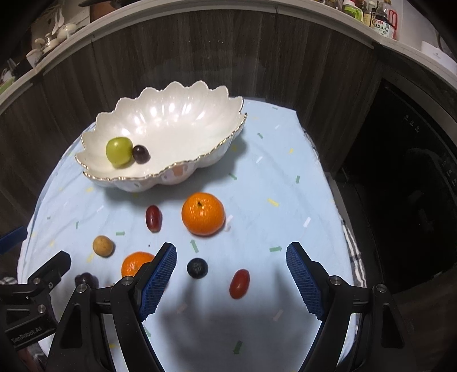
### Is the blueberry small enough across to fit a 2 inches opening?
yes

### So how far away from us is the white scalloped bowl in this picture?
around 12.7 inches

